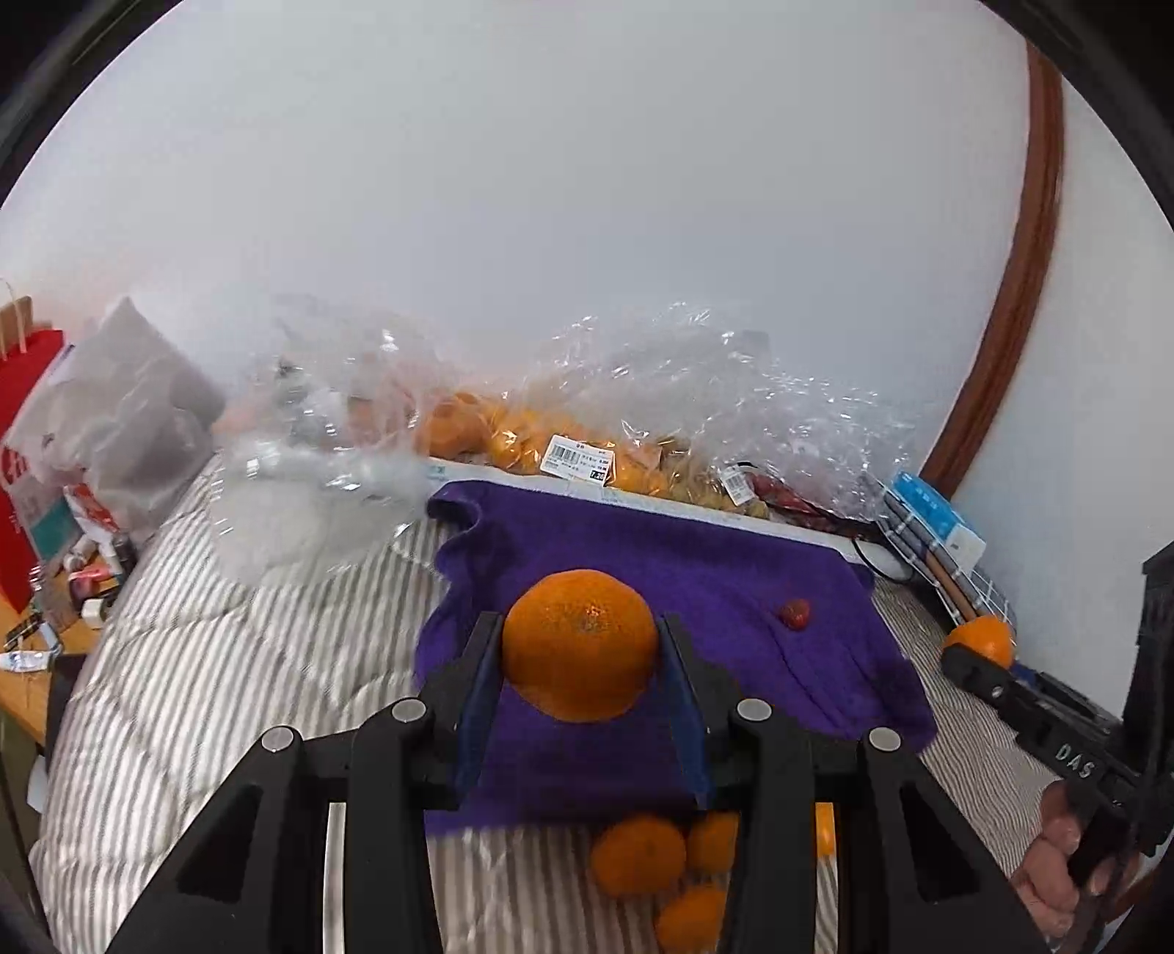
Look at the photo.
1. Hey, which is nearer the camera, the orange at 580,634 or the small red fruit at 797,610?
The orange.
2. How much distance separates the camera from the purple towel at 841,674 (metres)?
0.28 metres.
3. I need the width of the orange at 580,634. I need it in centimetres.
4 centimetres.
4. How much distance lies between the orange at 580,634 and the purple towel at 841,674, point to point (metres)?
0.28 metres.
